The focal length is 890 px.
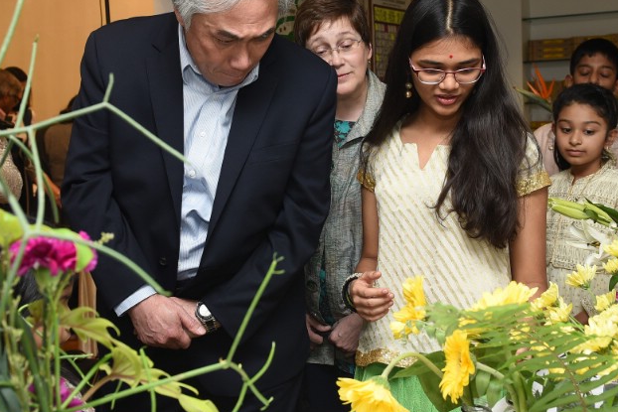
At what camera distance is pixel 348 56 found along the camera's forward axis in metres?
2.21

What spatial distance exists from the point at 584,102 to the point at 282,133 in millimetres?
1616

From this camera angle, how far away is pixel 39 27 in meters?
6.49

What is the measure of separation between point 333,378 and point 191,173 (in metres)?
0.75

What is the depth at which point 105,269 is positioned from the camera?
1796 millimetres

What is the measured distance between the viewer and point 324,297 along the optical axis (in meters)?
2.18

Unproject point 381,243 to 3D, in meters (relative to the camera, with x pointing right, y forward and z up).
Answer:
(0.15, 1.91, -0.08)

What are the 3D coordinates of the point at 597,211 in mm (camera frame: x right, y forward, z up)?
(414, 1280, -8)

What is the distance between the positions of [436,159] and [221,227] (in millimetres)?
474

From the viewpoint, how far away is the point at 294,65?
1898 mm

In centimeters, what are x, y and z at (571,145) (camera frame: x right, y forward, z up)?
(90, 305, 21)

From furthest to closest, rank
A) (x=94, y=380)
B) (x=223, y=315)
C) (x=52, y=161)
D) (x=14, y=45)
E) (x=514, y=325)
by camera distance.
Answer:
(x=14, y=45) → (x=52, y=161) → (x=223, y=315) → (x=514, y=325) → (x=94, y=380)

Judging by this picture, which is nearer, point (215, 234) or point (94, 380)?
point (94, 380)

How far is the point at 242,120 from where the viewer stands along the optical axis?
181 cm

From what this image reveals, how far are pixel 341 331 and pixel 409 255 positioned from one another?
0.35m

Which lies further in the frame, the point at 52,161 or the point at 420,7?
the point at 52,161

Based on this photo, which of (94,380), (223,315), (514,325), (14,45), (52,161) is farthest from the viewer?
(14,45)

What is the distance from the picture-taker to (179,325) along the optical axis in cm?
175

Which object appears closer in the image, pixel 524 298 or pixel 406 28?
pixel 524 298

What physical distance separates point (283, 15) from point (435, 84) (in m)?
0.36

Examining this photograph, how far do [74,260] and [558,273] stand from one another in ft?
7.54

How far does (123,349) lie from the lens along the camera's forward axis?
0.70 m

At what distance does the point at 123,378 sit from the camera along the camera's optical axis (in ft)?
2.32
